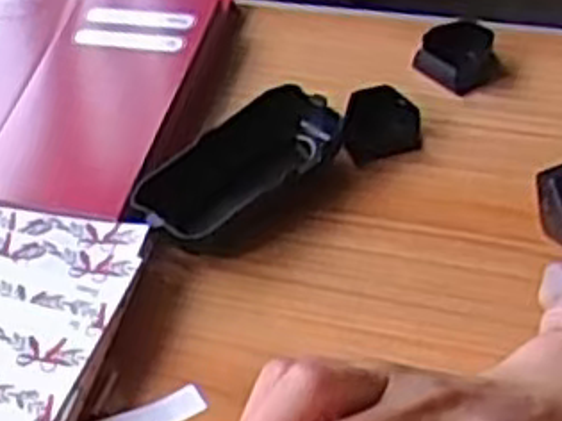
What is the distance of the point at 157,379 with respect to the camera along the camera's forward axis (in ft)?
1.57

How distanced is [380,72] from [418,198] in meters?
0.10

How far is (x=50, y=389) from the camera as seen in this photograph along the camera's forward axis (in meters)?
0.45

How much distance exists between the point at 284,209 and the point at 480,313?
108 mm

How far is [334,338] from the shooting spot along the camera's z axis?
48.6 centimetres

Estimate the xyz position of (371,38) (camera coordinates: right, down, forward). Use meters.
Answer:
(0.051, -0.097, 0.624)

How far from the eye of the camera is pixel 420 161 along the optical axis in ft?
1.82

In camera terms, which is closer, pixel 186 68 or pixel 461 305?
pixel 461 305

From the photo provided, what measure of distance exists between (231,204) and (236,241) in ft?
0.14

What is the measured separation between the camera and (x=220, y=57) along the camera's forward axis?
635 millimetres

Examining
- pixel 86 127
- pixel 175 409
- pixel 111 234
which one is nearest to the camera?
pixel 175 409

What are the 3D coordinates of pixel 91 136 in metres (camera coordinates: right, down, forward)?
(-0.105, -0.041, 0.594)

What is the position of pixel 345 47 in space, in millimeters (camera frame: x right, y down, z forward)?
(36, -92, 624)

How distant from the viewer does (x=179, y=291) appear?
51.4cm

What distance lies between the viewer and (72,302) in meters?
0.48

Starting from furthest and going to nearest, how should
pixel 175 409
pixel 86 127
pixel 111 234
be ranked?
pixel 86 127, pixel 111 234, pixel 175 409

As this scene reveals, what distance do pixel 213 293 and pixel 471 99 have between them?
0.18 metres

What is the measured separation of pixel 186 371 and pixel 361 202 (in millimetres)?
128

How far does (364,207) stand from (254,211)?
0.182 ft

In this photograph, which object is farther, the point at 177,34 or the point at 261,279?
the point at 177,34

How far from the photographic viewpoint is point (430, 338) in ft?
1.58

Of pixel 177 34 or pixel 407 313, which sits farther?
pixel 177 34

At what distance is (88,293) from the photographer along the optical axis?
48.8 cm
